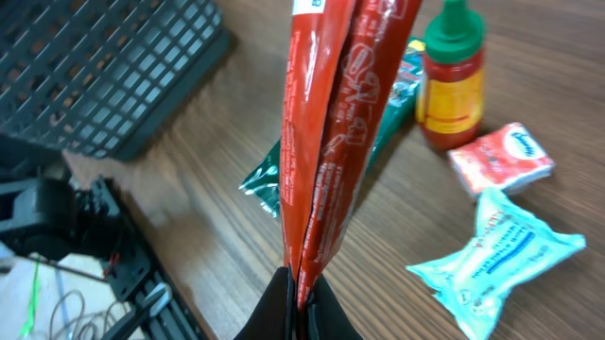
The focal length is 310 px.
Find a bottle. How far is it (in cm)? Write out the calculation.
Pixel: (450, 95)
Edges: (425, 73), (483, 78)
Apparent size = √((483 − 425)² + (78 − 73)²) = 58 px
True size ≈ 4.8 cm
Depth = focal length × true size / apparent size = 310 × 4.8 / 58 = 25.7 cm
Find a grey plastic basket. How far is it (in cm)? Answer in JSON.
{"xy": [106, 59], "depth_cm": 45.0}
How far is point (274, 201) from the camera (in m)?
0.382
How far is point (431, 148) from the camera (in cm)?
34.8
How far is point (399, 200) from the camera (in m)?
0.340
